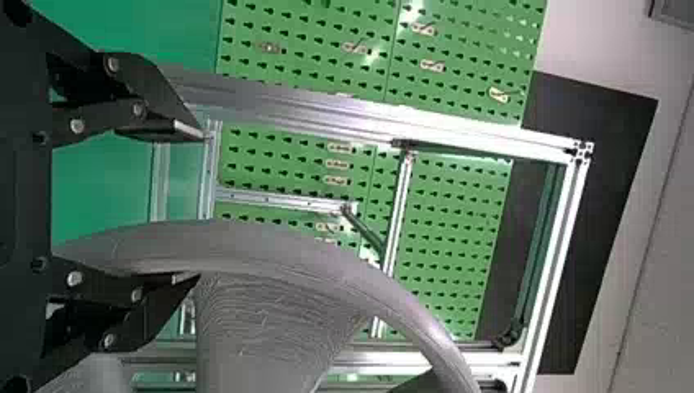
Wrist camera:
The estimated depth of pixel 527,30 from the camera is 46.1in.
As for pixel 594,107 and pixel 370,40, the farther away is pixel 594,107.
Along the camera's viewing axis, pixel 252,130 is 40.9in out.
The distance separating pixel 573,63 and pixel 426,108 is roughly 25.8in.
